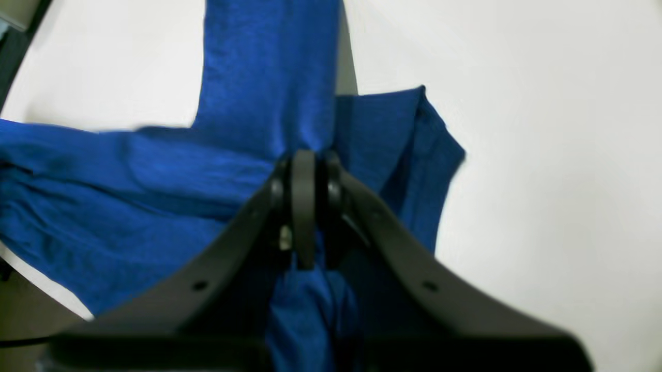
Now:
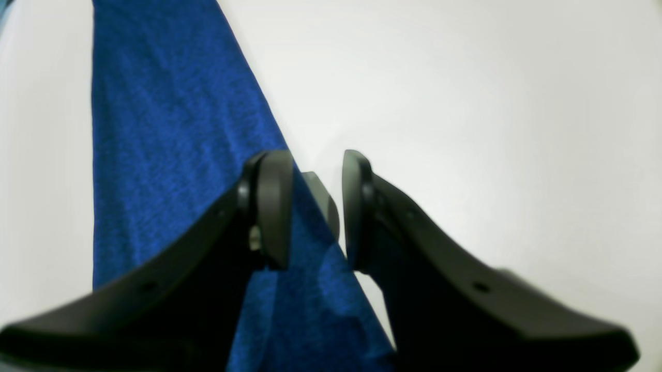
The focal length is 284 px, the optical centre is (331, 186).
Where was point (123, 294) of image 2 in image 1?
on the gripper
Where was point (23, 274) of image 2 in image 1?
[168, 17]
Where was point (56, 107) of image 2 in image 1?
out of view
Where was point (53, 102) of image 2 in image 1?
out of view
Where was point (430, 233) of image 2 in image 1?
on the gripper
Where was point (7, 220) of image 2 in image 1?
out of view
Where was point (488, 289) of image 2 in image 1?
on the gripper
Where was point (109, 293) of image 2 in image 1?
on the gripper
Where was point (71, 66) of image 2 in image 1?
out of view
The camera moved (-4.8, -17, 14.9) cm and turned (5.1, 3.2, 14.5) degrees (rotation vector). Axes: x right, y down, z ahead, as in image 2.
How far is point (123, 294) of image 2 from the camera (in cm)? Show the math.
Same point in image 1: it moves with the camera, so can't triangulate
Estimated depth ~ 5.1 cm
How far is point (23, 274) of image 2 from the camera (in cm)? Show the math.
Same point in image 1: (168, 17)
Lens distortion: too large to triangulate
Estimated depth ~ 18.2 cm
